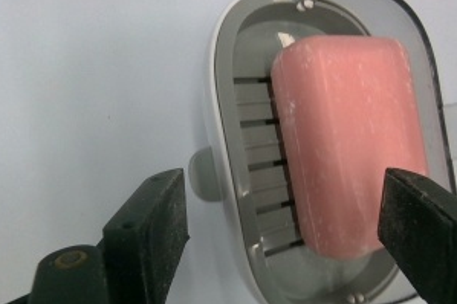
- Would a ruler show the pink soap bar at (344,97) as wider than 4 centimetres?
1. No
2. Yes
- 2
- From end to end, how long is the pink soap bar at (344,97)?
1. 1.4 centimetres
2. 2.6 centimetres
3. 9.0 centimetres
4. 4.8 centimetres
- 3
